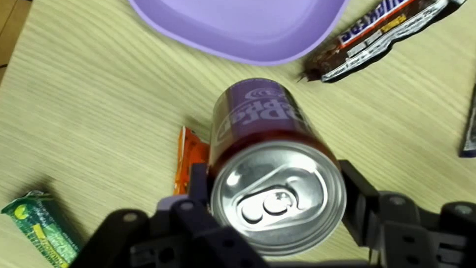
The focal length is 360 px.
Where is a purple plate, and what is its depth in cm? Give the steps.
Location: (254, 15)
Edges: (141, 17), (339, 17)
Span in pixels = 339 - 141 = 198 px
True span ~ 16.3 cm
Distance = focal length * true span / span in pixels = 360 * 16.3 / 198 = 29.6 cm
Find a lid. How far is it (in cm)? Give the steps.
Location: (278, 192)
Edges: (232, 158), (331, 233)
Span in pixels = sqrt((331 - 232)**2 + (233 - 158)**2) = 124 px
True span ~ 5.1 cm
Distance = focal length * true span / span in pixels = 360 * 5.1 / 124 = 14.8 cm
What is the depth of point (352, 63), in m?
0.308
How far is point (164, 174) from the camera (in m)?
0.366
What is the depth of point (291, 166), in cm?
14.3
